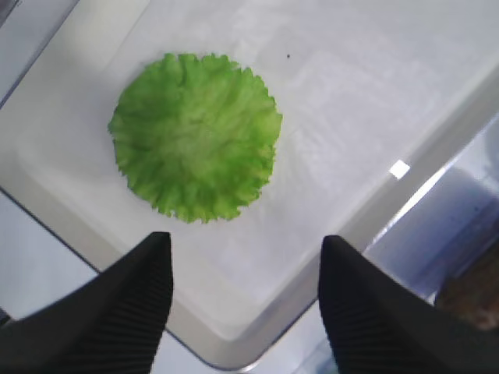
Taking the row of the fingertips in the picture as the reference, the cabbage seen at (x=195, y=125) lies above it.
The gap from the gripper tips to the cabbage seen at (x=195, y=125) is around 15.7 cm.
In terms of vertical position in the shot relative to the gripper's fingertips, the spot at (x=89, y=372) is further down.
